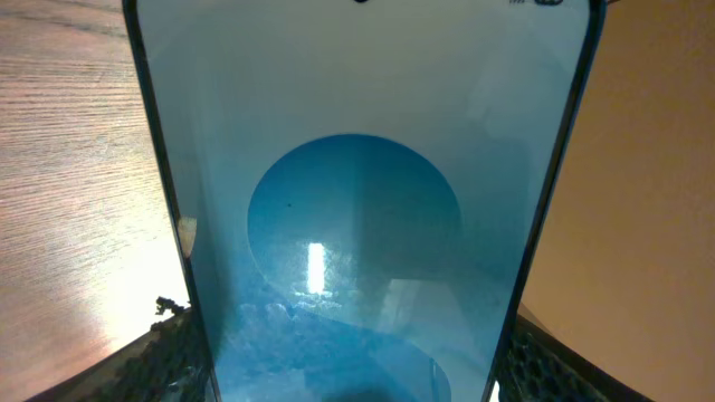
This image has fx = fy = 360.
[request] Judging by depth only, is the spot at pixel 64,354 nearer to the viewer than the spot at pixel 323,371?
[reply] no
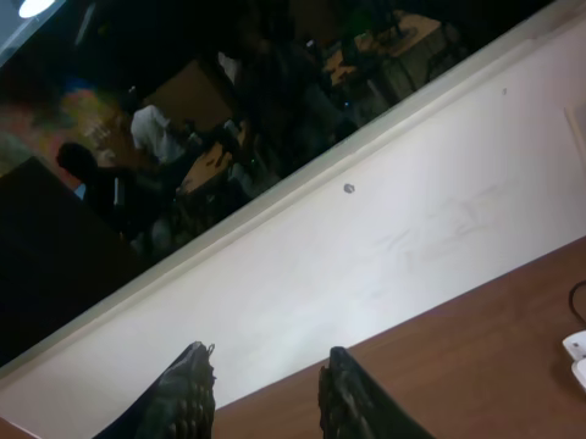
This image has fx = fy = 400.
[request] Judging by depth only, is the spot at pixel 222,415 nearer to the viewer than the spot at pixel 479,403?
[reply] no
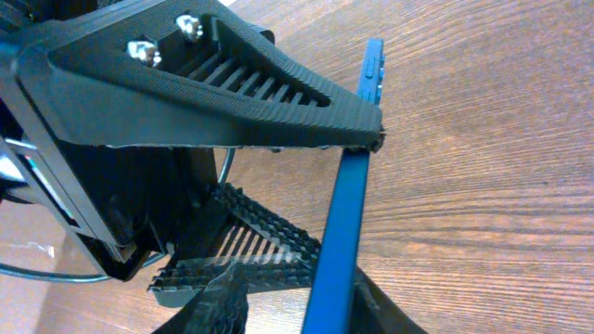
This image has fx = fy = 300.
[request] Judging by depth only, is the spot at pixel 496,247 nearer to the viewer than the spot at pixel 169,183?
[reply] no
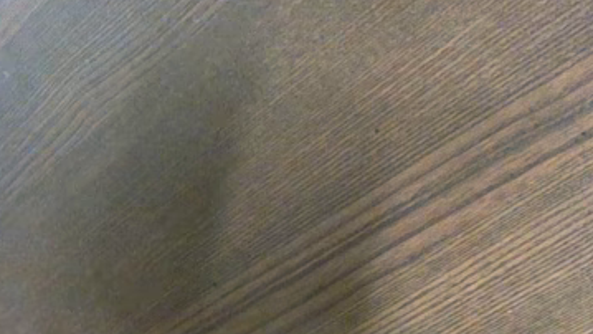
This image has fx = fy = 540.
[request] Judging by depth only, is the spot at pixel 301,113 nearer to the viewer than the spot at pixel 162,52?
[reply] yes
